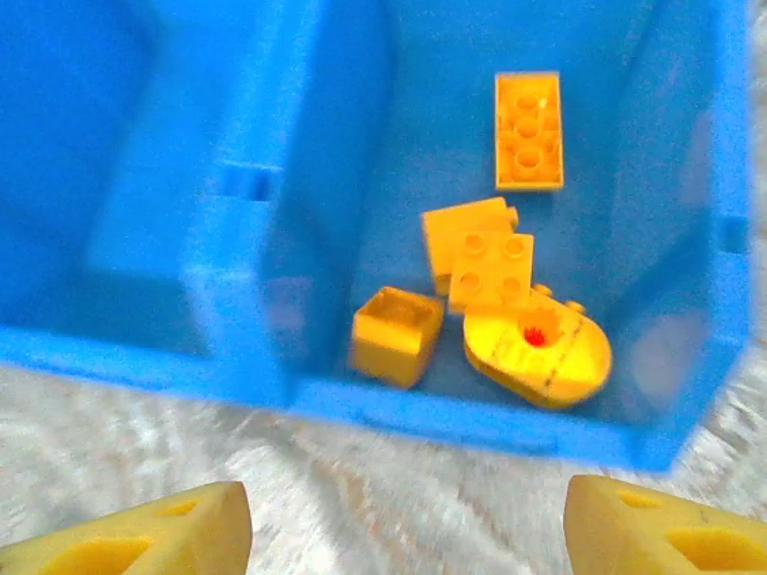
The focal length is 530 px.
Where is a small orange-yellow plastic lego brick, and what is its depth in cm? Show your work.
Location: (528, 140)
Edges: (495, 131), (560, 131)
Size in pixels = 560 − 495 = 65 px
Physical size ≈ 3.2 cm
Depth = focal length × physical size ÷ size in pixels = 530 × 3.2 ÷ 65 = 26.1 cm
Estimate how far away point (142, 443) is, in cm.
26.3
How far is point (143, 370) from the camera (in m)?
0.214
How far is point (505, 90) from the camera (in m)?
0.272
